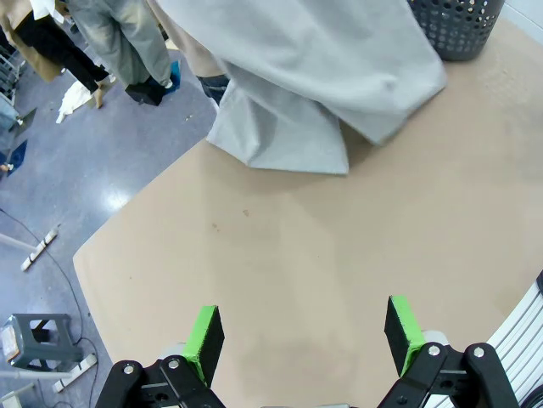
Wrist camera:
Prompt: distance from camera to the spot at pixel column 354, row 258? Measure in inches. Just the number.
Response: 17.0

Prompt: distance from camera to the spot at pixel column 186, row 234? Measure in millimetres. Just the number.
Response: 514

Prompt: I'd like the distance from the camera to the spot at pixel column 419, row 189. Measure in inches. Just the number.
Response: 17.2

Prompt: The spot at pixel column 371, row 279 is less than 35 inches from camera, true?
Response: Yep.

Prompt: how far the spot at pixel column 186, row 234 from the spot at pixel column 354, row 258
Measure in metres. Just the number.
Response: 0.281

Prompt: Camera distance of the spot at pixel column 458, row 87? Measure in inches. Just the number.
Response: 18.8

